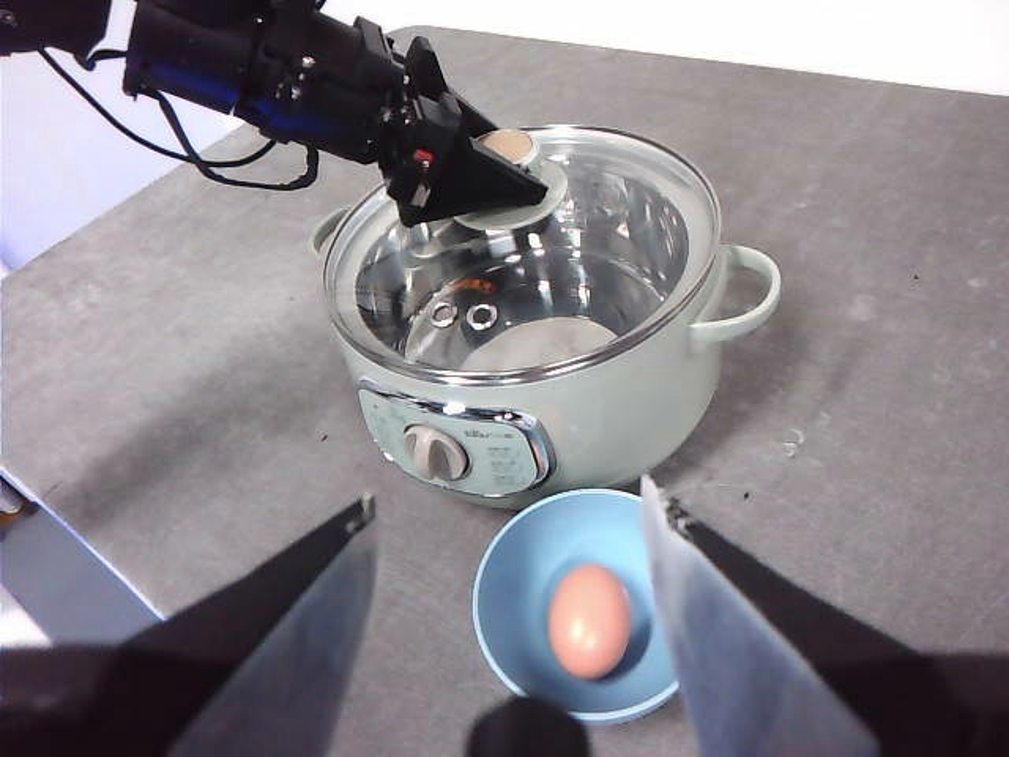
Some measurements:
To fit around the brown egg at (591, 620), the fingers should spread 4.4 cm.
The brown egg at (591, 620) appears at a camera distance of 36.2 cm.
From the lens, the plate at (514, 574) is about 38.9 cm away.
